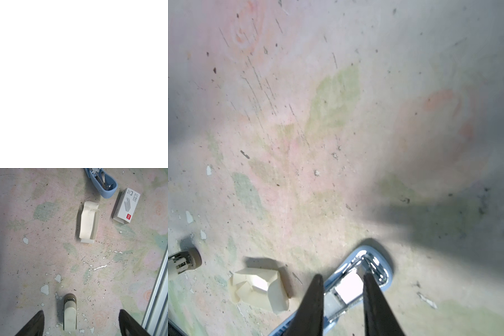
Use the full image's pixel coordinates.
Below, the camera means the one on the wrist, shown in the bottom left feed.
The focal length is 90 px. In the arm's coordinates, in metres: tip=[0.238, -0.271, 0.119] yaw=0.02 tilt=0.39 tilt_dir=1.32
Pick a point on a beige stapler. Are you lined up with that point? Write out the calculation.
Beige stapler: pixel (69, 313)
Spot straight below the gripper: (74, 279)
Error right in the image ≈ -0.010 m
Error up in the image ≈ -0.054 m
Image right, in the arm's axes = (cos(yaw), sin(yaw)) = (cos(0.02), sin(0.02)) = (1.000, 0.020)
Image up, in the arm's axes = (-sin(yaw), cos(yaw)) = (-0.020, 1.000)
Move = error right × image right + error up × image up = -0.010 × (1.000, 0.020) + (-0.054) × (-0.020, 1.000) = (-0.009, -0.054) m
Target = tip + move = (0.238, -0.271) + (-0.009, -0.054) = (0.229, -0.325) m
Distance to move = √((-0.009)² + (-0.054)²) = 0.055 m
Lined up (within 0.02 m)? 0.055 ≥ 0.02, so no
